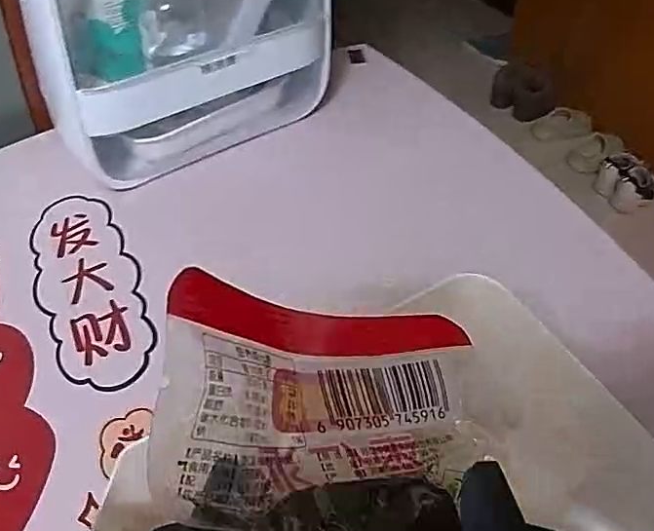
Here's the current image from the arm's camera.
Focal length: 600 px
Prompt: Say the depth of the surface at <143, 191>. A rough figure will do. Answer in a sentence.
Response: In camera coordinates, the surface at <143, 191> has a depth of 51 cm.

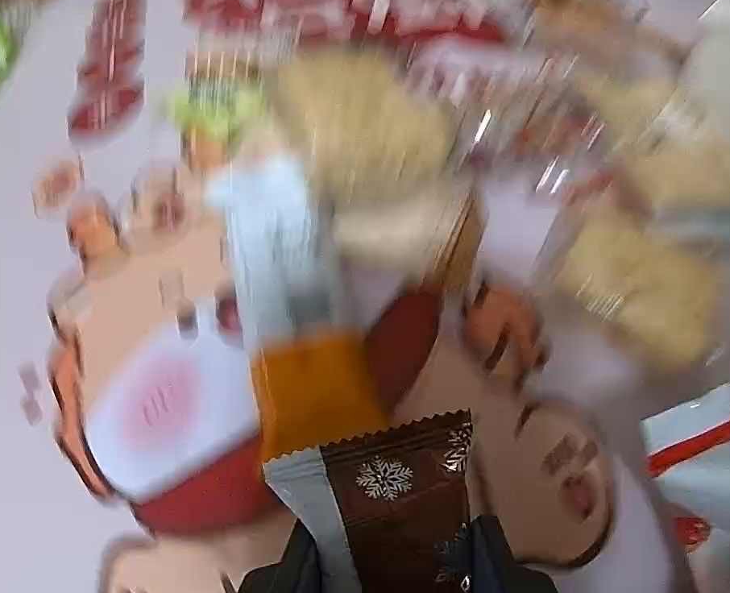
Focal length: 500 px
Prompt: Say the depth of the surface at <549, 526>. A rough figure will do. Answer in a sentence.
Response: In camera coordinates, the surface at <549, 526> has a depth of 15 cm.

